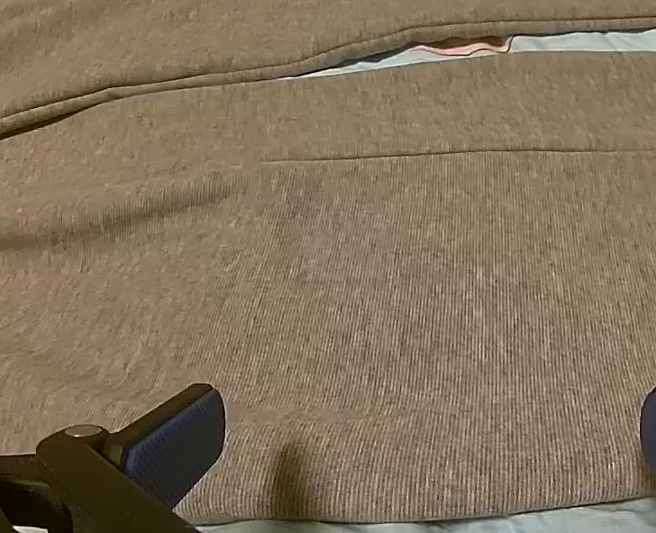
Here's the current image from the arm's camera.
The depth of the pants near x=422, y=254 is 26 cm.
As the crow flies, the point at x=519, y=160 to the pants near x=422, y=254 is 7 cm.
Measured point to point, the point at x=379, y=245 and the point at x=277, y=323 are 5 cm apart.
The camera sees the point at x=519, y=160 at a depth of 28 cm.
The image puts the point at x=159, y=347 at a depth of 25 cm.
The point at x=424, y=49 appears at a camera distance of 36 cm.
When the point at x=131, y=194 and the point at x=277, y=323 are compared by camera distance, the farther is the point at x=131, y=194.
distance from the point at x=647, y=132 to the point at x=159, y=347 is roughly 23 cm
